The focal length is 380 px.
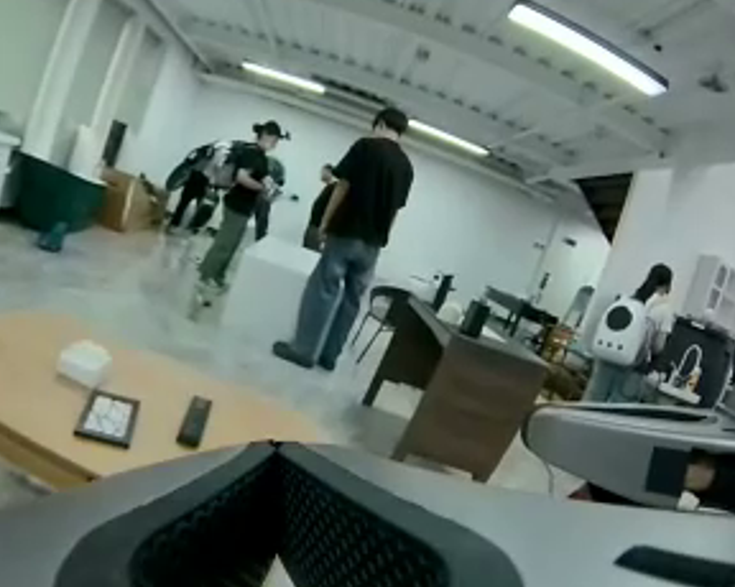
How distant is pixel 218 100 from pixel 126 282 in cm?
352.2

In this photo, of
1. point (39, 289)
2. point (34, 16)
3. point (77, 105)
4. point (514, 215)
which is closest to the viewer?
point (39, 289)

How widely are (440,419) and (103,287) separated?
226.3 cm

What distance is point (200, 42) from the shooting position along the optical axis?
4224 mm

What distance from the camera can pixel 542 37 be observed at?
8.759 ft

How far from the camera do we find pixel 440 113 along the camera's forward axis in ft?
15.46

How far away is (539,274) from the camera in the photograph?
571.4 centimetres

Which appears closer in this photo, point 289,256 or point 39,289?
point 39,289

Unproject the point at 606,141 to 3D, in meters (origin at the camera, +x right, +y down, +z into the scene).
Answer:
(2.865, -1.674, 4.165)

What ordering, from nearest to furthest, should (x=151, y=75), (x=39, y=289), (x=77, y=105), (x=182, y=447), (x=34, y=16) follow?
(x=182, y=447)
(x=39, y=289)
(x=34, y=16)
(x=77, y=105)
(x=151, y=75)

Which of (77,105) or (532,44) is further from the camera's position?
(77,105)

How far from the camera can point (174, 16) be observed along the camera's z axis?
12.249ft

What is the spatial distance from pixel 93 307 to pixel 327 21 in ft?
11.62

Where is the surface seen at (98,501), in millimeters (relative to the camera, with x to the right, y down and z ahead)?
(-54, 47, 65)

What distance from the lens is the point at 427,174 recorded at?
529.5 cm

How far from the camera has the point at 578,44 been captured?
6.807 feet

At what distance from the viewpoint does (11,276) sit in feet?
5.60

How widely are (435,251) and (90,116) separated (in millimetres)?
4905

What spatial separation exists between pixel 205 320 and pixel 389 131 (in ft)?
5.95

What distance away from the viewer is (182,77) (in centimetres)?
452.1

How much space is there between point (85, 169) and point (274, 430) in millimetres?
4387

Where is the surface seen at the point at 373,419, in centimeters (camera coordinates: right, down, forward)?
(5.1, 73.1, 223.6)

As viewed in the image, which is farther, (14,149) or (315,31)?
(315,31)
